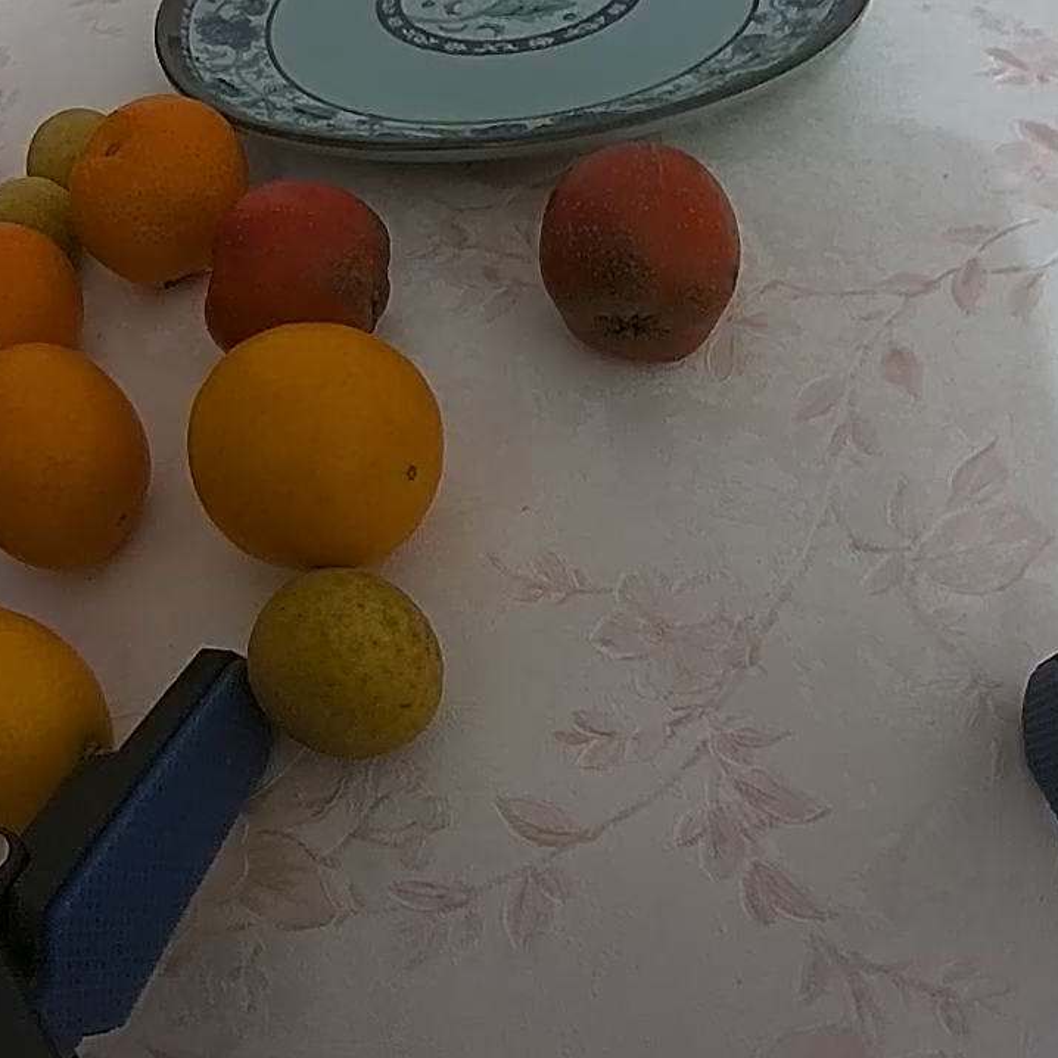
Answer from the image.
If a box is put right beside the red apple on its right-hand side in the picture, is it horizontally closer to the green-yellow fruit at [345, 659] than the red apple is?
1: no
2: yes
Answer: 1
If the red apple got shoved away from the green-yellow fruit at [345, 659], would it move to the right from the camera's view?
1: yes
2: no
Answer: 1
